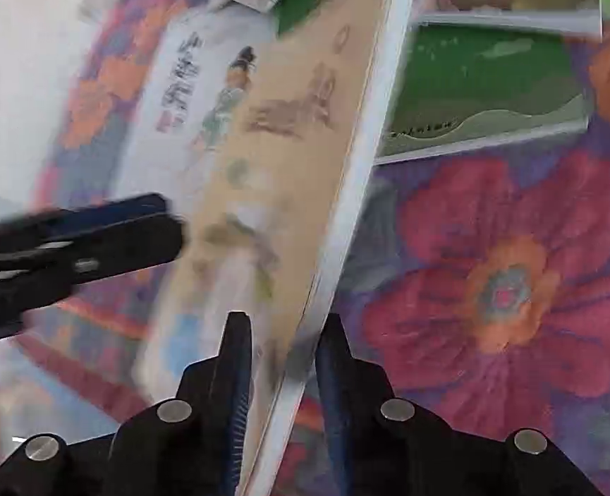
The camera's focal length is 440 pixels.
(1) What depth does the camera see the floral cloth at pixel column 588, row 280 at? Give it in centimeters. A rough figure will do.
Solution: The camera is 12 centimeters from the floral cloth at pixel column 588, row 280.
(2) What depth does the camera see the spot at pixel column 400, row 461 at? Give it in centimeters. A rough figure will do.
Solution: The camera is 7 centimeters from the spot at pixel column 400, row 461.
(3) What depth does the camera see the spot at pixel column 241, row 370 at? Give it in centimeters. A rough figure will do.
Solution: The camera is 10 centimeters from the spot at pixel column 241, row 370.
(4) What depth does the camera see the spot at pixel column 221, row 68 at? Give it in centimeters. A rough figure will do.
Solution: The camera is 26 centimeters from the spot at pixel column 221, row 68.
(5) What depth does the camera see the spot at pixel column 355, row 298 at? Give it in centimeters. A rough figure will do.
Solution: The camera is 17 centimeters from the spot at pixel column 355, row 298.
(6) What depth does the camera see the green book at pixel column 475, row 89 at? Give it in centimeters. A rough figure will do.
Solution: The camera is 16 centimeters from the green book at pixel column 475, row 89.
